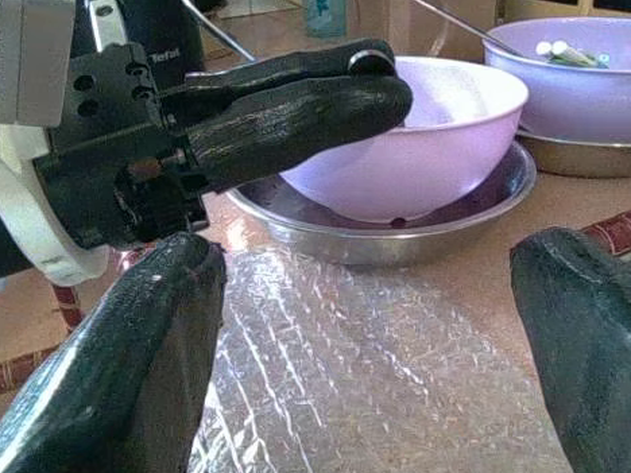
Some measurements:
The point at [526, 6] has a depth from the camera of 0.487 meters.
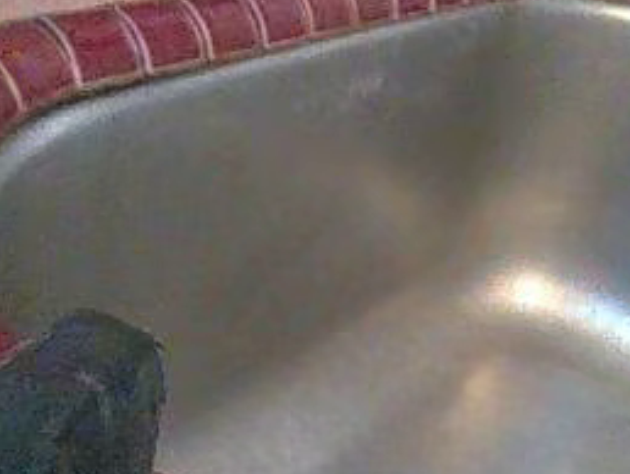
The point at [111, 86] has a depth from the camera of 0.224 meters.
